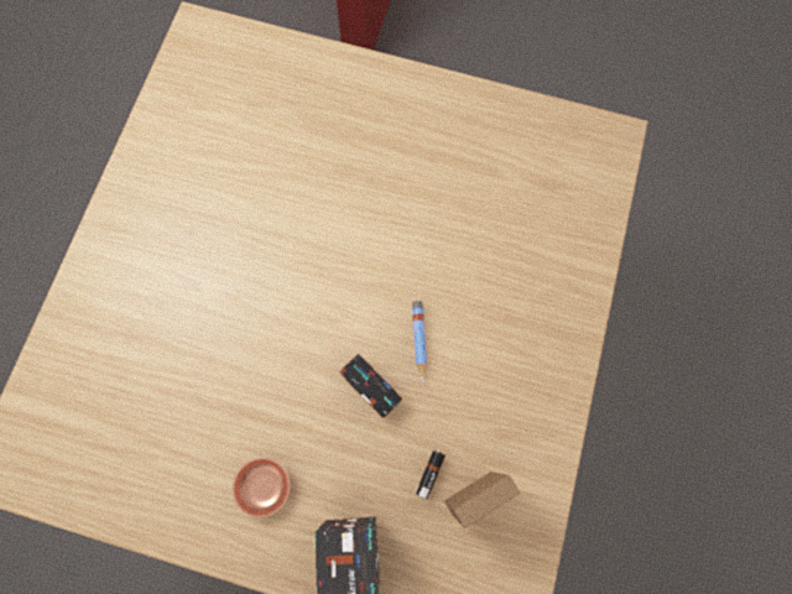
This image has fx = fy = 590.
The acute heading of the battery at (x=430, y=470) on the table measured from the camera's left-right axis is 66 degrees.
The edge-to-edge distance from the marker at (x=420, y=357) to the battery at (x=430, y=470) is 0.105 meters.
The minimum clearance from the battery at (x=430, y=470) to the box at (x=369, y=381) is 0.087 meters.
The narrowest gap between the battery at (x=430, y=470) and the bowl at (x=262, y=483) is 0.186 meters.
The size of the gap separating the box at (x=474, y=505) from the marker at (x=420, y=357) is 0.169 meters.
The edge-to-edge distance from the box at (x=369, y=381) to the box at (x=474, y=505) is 0.152 meters.
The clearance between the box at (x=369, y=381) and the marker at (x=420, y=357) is 0.043 meters.
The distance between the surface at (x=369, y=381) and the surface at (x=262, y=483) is 0.221 meters.
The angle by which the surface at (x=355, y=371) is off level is 0 degrees.
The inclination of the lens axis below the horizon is 75 degrees.
